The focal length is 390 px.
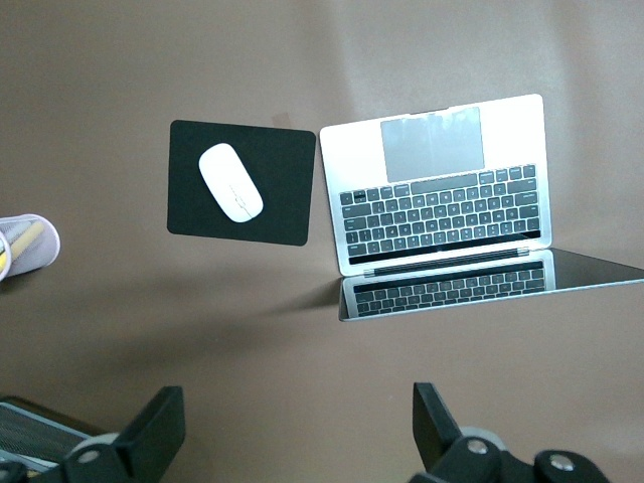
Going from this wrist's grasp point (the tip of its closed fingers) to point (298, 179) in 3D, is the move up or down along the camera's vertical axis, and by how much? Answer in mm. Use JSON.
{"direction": "up", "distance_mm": 156}

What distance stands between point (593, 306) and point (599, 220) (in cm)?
12.5

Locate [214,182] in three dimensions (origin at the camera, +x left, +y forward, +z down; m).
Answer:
(0.151, 0.532, -0.086)

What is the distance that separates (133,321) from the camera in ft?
1.942

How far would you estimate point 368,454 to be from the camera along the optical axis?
0.612 metres

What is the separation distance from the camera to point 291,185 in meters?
0.552

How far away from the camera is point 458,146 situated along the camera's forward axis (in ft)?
1.743

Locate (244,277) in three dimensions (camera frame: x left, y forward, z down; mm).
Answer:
(119, 575, 46)

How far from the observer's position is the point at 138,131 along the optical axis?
0.548 metres

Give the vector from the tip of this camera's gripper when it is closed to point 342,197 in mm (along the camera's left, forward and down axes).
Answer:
(-35, 383, -130)

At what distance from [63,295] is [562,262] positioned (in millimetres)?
703

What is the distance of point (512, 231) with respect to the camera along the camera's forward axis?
0.548 m

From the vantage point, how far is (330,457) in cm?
61.5

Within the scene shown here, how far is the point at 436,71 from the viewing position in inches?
20.54

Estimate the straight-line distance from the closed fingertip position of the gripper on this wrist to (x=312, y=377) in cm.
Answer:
45.4

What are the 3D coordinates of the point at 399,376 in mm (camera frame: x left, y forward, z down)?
(-114, 591, 199)

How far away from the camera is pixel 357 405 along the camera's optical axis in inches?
23.62

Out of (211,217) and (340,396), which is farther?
(340,396)

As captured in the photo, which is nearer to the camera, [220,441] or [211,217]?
[211,217]

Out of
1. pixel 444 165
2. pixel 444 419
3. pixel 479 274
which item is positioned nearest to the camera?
pixel 444 419

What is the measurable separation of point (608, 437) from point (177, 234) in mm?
720

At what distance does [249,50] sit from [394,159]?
0.247 meters

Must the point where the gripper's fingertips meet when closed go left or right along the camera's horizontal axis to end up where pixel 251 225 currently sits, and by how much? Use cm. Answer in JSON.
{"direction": "left", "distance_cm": 9.6}

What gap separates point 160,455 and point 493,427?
60.4 cm

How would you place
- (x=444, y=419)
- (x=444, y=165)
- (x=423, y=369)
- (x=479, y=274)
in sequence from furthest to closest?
(x=423, y=369)
(x=444, y=165)
(x=479, y=274)
(x=444, y=419)

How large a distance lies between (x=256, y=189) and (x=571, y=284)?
1.308 feet
